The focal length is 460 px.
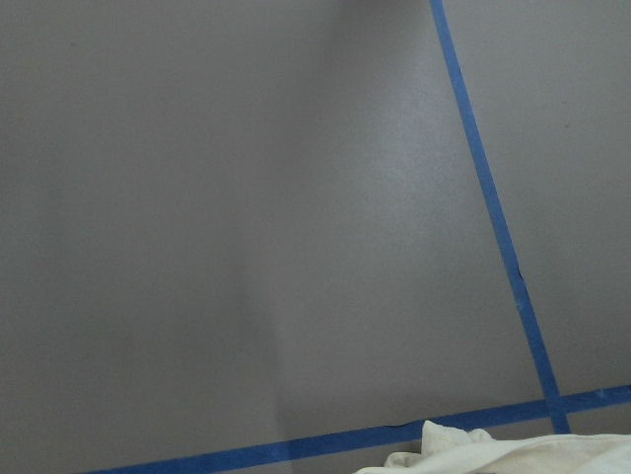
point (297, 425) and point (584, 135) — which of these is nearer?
point (297, 425)

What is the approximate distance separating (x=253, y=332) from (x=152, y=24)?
243mm

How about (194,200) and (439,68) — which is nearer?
(194,200)

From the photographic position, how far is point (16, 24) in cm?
33.4

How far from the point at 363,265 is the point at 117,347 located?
154mm

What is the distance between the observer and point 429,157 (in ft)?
1.055

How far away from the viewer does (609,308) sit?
11.59 inches

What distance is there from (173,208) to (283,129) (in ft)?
0.305

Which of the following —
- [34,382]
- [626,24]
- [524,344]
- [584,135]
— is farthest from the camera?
[626,24]

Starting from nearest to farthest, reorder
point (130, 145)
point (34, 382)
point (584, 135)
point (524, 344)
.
1. point (34, 382)
2. point (524, 344)
3. point (130, 145)
4. point (584, 135)

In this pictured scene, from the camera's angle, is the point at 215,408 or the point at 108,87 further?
the point at 108,87

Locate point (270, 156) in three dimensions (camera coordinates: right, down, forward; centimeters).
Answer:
(-3.1, -5.7, 31.3)

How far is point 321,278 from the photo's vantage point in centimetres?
28.6

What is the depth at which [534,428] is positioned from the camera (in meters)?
0.266

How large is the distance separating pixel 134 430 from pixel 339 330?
127 mm

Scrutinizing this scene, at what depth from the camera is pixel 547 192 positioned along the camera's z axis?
32.0 centimetres

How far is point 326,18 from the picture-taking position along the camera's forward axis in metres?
0.356

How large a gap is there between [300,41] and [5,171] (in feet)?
0.730

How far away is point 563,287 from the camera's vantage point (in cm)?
29.7

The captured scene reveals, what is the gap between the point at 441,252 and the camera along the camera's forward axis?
11.75 inches

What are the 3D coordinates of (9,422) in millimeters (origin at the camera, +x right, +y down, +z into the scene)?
(-167, 99, 248)

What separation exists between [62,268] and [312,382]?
0.542 feet

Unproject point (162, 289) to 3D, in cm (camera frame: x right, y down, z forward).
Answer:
(-9.3, 3.0, 27.8)
